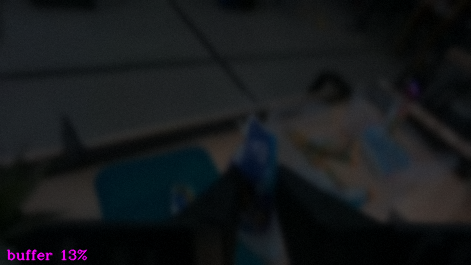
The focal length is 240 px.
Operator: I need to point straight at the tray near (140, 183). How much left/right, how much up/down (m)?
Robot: 0.130 metres to the left / 0.101 metres down
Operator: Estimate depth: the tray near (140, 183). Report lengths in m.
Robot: 0.292 metres
